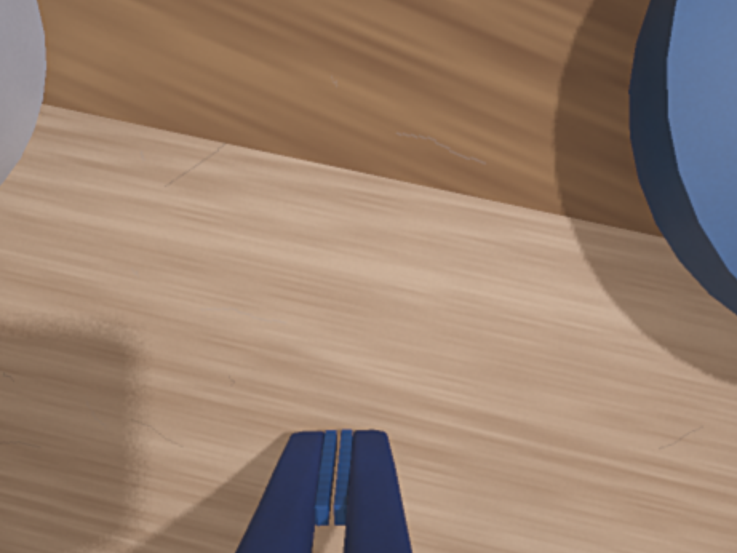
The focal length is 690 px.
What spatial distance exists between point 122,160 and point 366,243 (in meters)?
0.052

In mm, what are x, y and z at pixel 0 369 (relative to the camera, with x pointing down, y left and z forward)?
(20, 77, 150)

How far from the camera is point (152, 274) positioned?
144mm

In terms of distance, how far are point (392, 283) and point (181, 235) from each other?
0.144 ft

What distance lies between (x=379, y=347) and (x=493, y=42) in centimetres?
6.4

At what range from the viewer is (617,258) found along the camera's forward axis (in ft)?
0.435

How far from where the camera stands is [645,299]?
0.132m

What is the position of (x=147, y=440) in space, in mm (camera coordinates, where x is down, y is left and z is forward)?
(34, 46, 147)

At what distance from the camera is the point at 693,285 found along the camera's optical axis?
0.131 meters

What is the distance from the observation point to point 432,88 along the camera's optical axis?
13.5cm

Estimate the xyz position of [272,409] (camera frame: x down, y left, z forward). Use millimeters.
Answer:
(27, 19, 143)

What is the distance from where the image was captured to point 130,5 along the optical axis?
14.1 centimetres

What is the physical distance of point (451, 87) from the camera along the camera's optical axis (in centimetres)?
13.5

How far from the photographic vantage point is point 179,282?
143 millimetres

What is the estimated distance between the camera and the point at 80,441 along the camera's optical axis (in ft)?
0.487
